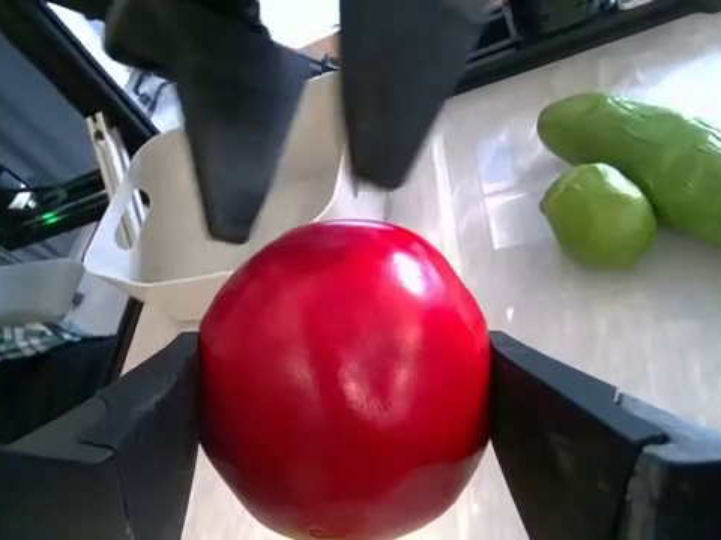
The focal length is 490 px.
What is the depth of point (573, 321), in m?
0.242
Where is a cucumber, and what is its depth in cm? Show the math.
Position in the image: (709, 186)
Edge pixels: (653, 205), (691, 119)
Apparent size = √((691 - 653)² + (205 - 119)²) = 94 px
Real size ≈ 4.3 cm
Distance from the camera = focal length · real size / apparent size = 490 · 4.3 / 94 = 22.4 cm
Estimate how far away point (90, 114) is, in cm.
43.7
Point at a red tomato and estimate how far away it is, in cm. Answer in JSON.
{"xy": [346, 359], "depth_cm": 8.7}
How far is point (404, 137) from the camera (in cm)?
9.5
